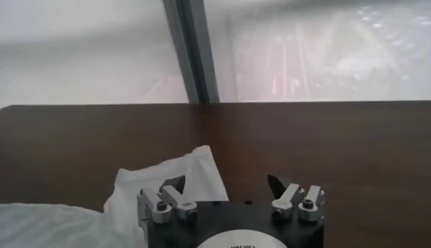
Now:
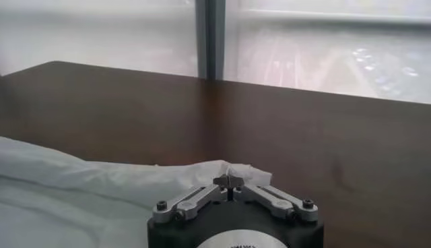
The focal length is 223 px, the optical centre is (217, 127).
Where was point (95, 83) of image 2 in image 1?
[51, 135]
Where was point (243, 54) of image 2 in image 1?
[237, 57]
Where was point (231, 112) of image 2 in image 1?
[230, 166]
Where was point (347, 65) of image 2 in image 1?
[379, 48]
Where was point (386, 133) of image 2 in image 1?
out of view
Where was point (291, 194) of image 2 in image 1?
out of view
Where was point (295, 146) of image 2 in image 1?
[344, 235]
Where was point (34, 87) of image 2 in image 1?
out of view
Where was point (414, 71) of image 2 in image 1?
out of view
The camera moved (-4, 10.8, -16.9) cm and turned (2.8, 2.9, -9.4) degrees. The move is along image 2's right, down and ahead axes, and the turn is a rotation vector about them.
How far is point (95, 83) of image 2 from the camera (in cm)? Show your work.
Same point in image 1: (51, 135)
Lens distortion: small
Without the rotation = (51, 135) rotated by (-2.8, -2.9, 9.4) degrees = (33, 117)
Shift in x = 33 − 95 = -62 px
Pixels from centre = 33 − 217 = -184 px
Depth = (focal length × move right − pixels from centre × move ahead) ÷ shift = (223 × (-4) − (-184) × (-16.9)) ÷ (-62) = (-892 − 3109.6) ÷ (-62) = -4001.6 ÷ (-62) = 64.5 cm
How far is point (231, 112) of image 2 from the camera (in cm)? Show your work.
Same point in image 1: (230, 166)
Lens distortion: small
Without the rotation = (230, 166) rotated by (-2.8, -2.9, 9.4) degrees = (211, 178)
Shift in y = 178 − 112 = 66 px
Pixels from centre = 178 − 127 = 51 px
Depth = (focal length × move down − pixels from centre × move ahead) ÷ shift = (223 × 10.8 − 51 × (-16.9)) ÷ 66 = (2408.4 − (-861.9)) ÷ 66 = 3270.3 ÷ 66 = 49.6 cm
